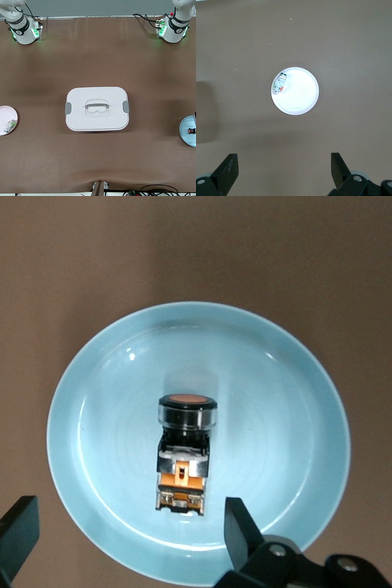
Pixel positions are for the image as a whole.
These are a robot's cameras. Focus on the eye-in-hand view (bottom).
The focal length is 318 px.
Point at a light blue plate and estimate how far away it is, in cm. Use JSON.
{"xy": [93, 442], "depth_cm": 21.9}
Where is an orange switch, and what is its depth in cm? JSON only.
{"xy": [186, 453], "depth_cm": 17.9}
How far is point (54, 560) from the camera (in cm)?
25.4
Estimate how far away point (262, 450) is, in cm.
20.3
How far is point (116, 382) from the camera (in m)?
0.208
